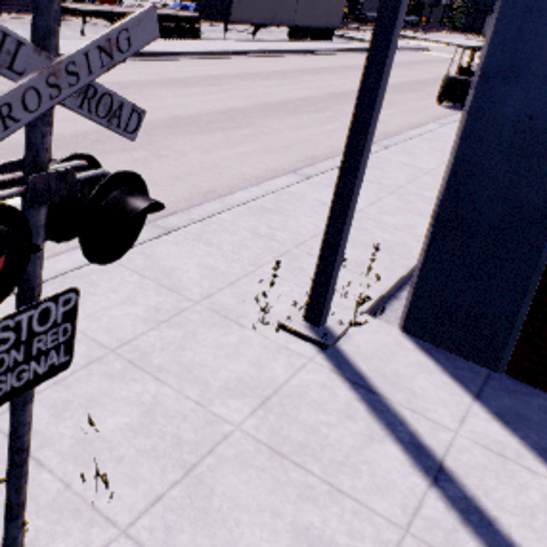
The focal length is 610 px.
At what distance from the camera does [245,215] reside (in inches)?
342

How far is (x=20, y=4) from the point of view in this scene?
108 feet

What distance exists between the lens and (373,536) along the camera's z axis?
4.14 meters

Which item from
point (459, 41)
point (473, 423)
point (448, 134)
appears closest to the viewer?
point (473, 423)

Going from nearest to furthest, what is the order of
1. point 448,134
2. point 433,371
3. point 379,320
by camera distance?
point 433,371
point 379,320
point 448,134

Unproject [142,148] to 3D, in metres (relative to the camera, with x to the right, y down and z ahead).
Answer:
(-2.63, -2.52, 11.68)

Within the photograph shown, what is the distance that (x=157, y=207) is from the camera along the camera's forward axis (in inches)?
99.8

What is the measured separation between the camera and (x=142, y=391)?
4786 mm

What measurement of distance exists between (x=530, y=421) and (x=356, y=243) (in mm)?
3424

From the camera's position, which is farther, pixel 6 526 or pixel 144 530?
pixel 144 530

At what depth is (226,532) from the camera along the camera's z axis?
12.7 ft

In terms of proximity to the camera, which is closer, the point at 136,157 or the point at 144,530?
the point at 144,530

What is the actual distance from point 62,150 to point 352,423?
788cm

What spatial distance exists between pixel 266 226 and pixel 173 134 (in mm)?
5611

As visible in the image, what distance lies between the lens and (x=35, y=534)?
347cm

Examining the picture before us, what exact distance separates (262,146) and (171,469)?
10266mm

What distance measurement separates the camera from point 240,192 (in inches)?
373

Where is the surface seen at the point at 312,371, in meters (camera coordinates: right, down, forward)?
(0.28, 0.81, 5.57)

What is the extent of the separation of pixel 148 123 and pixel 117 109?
1182cm

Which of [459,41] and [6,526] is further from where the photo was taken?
[459,41]

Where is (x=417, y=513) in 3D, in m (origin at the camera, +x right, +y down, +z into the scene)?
(0.87, 1.51, 4.41)

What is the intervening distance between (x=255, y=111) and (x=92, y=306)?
12374 millimetres

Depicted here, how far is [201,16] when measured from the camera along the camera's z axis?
31.7 m
